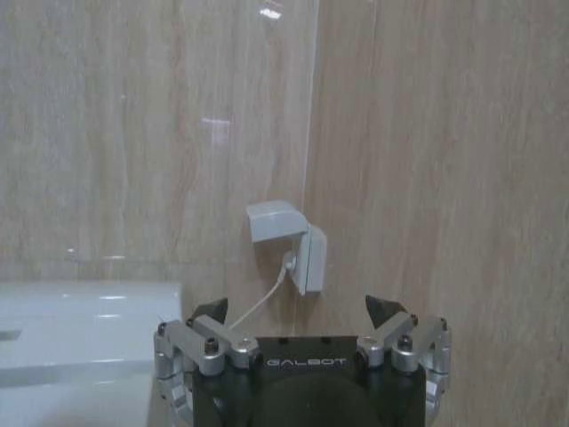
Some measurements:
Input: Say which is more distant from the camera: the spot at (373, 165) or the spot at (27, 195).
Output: the spot at (27, 195)
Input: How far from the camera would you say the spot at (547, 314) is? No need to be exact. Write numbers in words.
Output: one hundred seventy-four millimetres
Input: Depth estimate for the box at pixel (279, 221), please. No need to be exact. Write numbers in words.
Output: four hundred ninety millimetres
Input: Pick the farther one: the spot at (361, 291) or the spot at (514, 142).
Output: the spot at (361, 291)
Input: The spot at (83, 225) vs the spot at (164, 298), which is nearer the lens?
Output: the spot at (164, 298)
